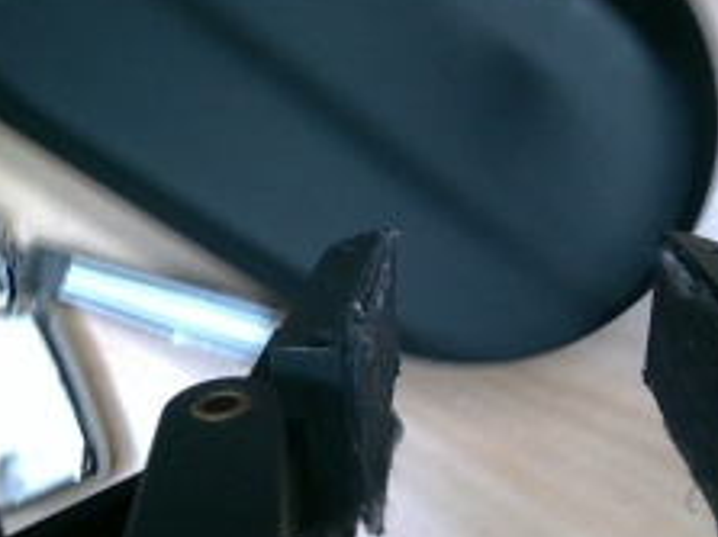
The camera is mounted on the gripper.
The spot at (449, 339) — depth?
About 22.2 cm.
Depth-wise, which is further back, the spot at (111, 162) or the spot at (519, 455)?
Farther: the spot at (111, 162)
How much distance separates the camera from the spot at (587, 352)?
The spot at (587, 352) sits about 21.6 cm away.
